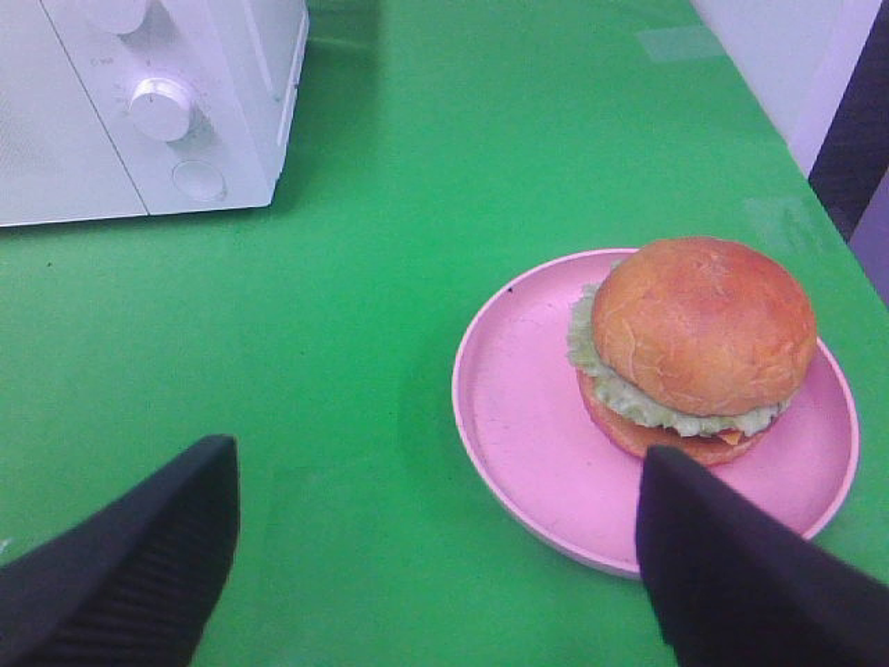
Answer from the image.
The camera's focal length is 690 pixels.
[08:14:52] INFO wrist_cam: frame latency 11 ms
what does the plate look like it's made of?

it looks like smooth plastic.

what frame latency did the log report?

11 ms

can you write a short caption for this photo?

a robot gripper reaches over a green surface toward a burger on a pink plate.

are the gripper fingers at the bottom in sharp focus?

no, they're blurry

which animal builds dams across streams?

the beaver

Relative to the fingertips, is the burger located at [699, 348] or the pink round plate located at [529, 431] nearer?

the burger

